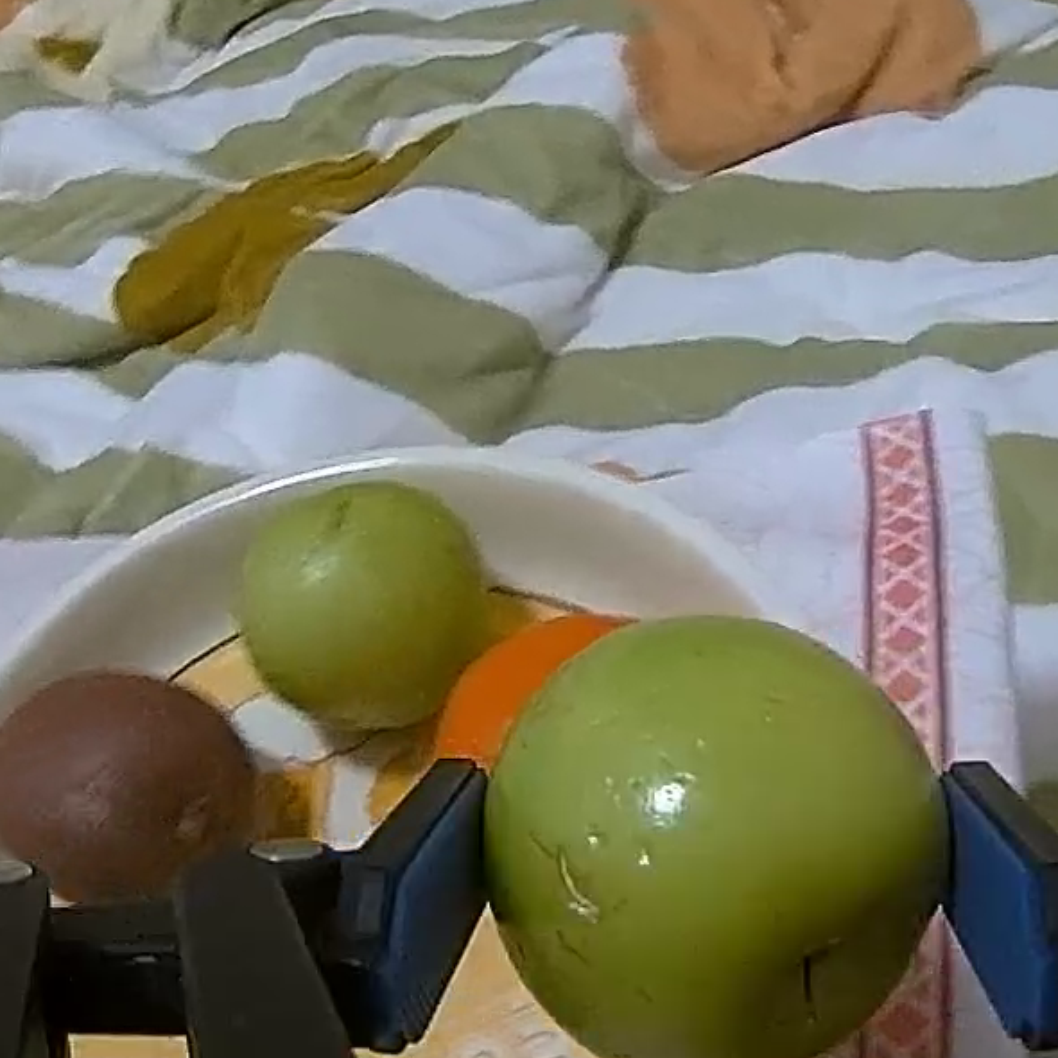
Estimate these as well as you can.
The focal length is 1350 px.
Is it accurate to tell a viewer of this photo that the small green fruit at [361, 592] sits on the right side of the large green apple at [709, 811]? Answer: no
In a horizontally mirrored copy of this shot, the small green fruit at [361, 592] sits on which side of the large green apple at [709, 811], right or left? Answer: right
